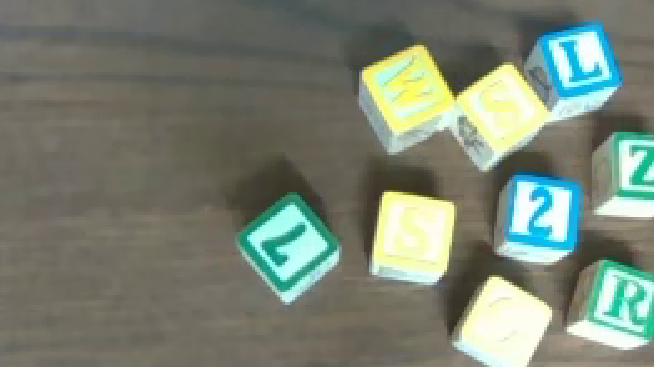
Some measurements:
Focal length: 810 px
Question: distance camera pixel (x=81, y=205)
A) 14 inches
B) 8 inches
Answer: A

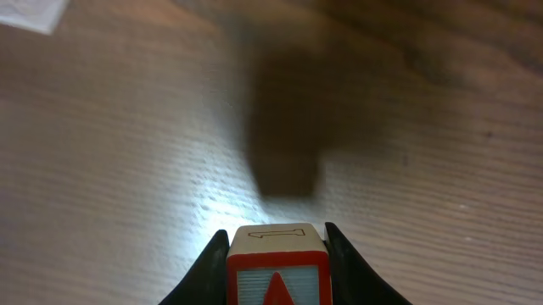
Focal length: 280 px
Question: distance camera pixel (x=105, y=166)
A) 2 inches
B) 11 inches
C) 5 inches
Answer: C

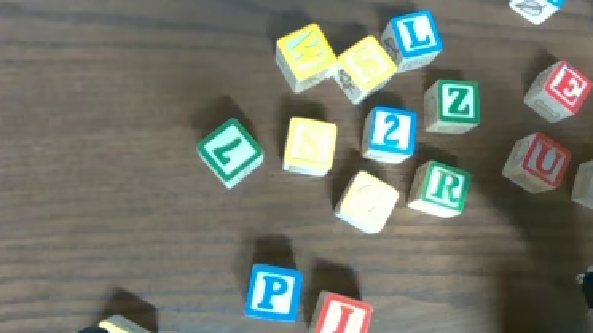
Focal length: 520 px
Question: distance camera pixel (x=370, y=53)
A) 20 inches
B) 13 inches
Answer: B

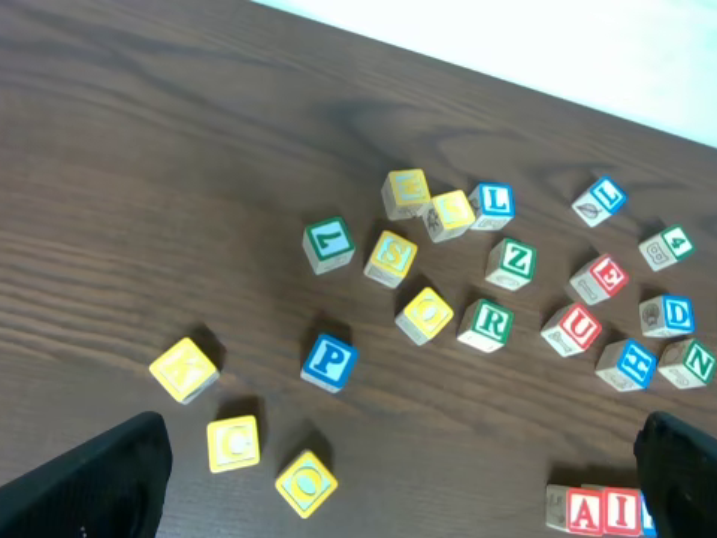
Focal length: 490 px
Question: distance camera pixel (x=649, y=478)
Round it.
Answer: 3 inches.

